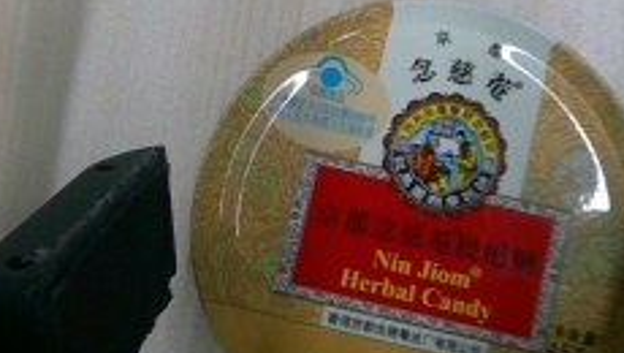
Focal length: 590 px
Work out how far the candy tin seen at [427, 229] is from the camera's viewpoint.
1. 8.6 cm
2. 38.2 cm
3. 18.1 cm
1
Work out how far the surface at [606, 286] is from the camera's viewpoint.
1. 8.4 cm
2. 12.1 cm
1
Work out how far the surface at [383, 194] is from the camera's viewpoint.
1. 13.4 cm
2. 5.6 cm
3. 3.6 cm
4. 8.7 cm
4
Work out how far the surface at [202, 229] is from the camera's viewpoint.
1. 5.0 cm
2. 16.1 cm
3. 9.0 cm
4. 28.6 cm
3
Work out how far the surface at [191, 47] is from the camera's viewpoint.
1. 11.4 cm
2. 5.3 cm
1
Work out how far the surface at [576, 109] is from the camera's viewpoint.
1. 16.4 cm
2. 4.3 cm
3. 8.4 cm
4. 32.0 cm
3
